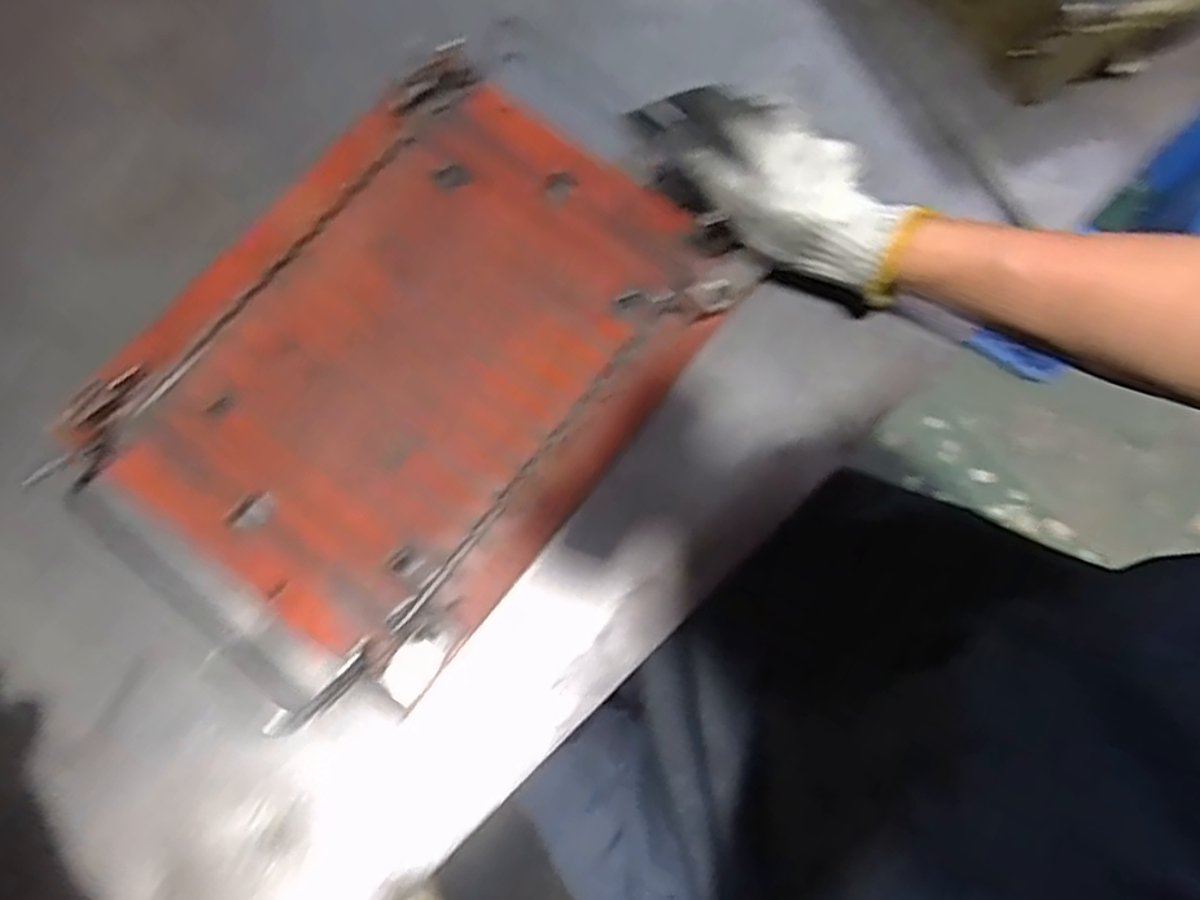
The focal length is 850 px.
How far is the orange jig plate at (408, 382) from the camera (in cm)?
45.6
